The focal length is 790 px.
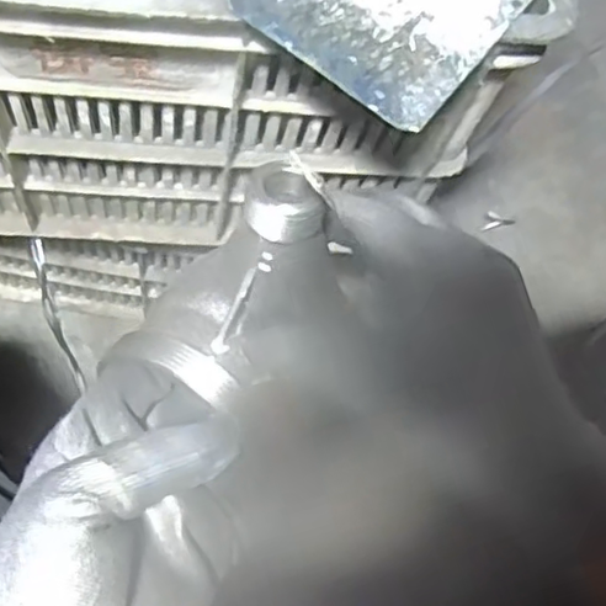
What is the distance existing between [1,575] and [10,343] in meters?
0.644

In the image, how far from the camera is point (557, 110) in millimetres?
1054

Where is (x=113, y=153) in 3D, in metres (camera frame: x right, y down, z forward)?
(-0.121, -0.095, 0.500)

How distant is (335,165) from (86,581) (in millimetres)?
344

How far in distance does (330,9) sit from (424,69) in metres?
0.053

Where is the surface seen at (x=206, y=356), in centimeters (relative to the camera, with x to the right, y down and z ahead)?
(-3.2, 1.8, 26.3)

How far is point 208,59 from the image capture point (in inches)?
16.38

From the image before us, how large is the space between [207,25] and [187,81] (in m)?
0.069

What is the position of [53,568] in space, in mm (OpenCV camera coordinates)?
(-71, 75, 220)

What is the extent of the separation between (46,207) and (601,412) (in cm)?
40.3

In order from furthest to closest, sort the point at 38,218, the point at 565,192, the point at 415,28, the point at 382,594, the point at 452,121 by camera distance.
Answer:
the point at 565,192
the point at 38,218
the point at 452,121
the point at 415,28
the point at 382,594

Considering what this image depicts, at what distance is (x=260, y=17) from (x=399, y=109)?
7.7 centimetres

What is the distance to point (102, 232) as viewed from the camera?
1.937ft

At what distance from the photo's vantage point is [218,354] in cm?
26.4

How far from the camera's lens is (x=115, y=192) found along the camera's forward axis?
1.789 feet

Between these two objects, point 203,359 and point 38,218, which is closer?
point 203,359

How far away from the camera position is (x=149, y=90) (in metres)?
0.442

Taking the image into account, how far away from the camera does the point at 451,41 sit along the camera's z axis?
0.378 metres

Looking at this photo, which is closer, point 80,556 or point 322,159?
point 80,556

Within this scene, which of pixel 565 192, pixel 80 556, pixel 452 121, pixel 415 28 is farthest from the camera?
pixel 565 192

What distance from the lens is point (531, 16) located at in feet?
1.286

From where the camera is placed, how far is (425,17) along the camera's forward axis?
381mm

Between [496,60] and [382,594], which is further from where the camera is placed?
[496,60]
